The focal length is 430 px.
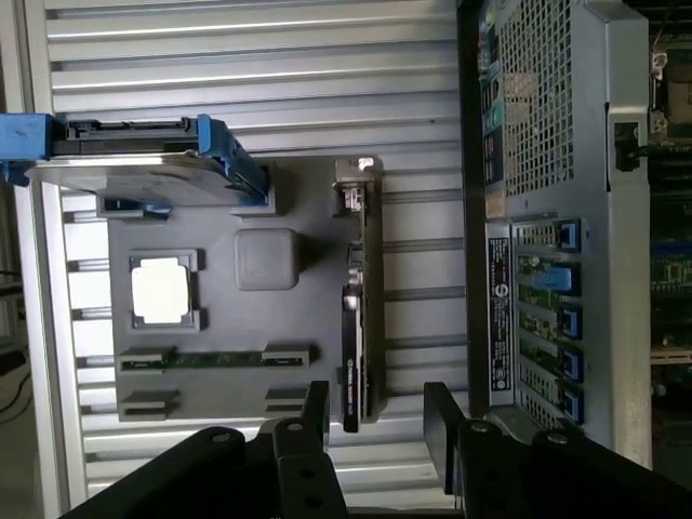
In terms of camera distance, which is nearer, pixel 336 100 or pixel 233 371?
pixel 233 371

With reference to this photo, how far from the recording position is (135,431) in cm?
34.8

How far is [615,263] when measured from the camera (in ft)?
0.57

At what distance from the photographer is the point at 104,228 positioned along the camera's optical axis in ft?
1.11

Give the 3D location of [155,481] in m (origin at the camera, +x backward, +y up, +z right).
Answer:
(-0.081, -0.042, -0.037)

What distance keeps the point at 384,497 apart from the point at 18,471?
1.35 m

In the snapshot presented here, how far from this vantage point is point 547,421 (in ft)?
0.91

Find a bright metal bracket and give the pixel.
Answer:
(358,189)

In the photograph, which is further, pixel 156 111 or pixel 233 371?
pixel 156 111

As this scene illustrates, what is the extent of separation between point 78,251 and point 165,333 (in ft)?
0.33

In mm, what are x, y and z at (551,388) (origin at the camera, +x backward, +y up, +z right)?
(-269, -79, 132)

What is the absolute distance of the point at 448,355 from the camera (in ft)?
1.13

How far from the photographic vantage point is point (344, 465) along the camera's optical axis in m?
0.35

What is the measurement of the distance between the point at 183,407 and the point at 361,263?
19.6 cm

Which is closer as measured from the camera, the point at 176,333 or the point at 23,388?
the point at 176,333

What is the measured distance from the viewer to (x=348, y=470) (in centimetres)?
35.0

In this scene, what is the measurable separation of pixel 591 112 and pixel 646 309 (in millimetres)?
86

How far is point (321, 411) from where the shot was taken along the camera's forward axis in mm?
123
